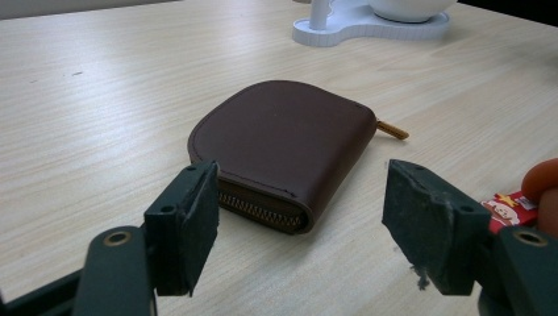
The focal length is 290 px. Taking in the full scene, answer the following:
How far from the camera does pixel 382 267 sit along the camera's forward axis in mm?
128

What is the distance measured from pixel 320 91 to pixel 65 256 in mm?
166

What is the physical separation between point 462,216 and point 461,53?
1.148 feet

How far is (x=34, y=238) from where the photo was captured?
12.9 centimetres

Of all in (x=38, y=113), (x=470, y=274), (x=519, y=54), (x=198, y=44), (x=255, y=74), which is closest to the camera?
(x=470, y=274)

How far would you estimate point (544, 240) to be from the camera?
0.196ft

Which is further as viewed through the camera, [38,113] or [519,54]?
[519,54]

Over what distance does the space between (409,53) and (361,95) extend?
132 mm

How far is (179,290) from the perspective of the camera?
2.70 inches

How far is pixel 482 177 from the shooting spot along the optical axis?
0.176 metres

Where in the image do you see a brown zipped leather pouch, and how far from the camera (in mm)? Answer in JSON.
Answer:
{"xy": [283, 144], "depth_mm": 150}

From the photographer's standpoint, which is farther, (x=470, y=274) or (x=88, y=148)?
(x=88, y=148)

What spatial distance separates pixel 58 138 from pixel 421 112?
0.860 ft

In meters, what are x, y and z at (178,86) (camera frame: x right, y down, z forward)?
(-0.085, -0.061, 0.242)

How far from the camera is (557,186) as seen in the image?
0.447ft

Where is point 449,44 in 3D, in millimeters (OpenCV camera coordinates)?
(215, -144, 358)

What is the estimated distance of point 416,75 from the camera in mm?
282

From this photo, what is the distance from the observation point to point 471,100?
0.816 ft
